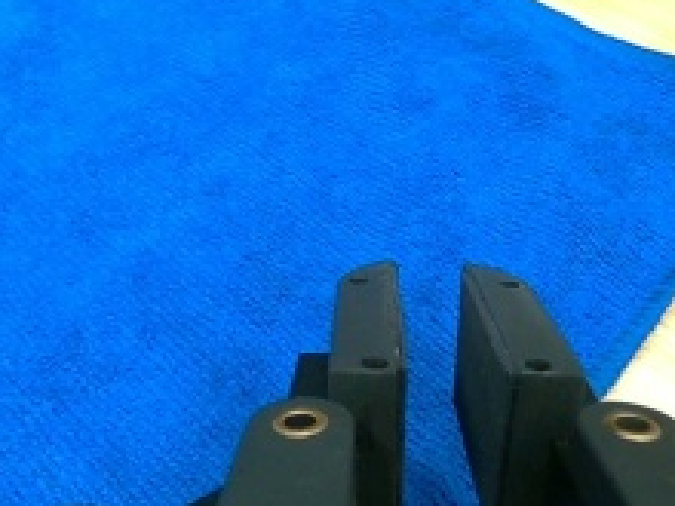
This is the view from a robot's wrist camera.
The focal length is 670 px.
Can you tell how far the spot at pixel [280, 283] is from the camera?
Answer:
154 millimeters
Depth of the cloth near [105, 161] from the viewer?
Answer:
179 millimeters
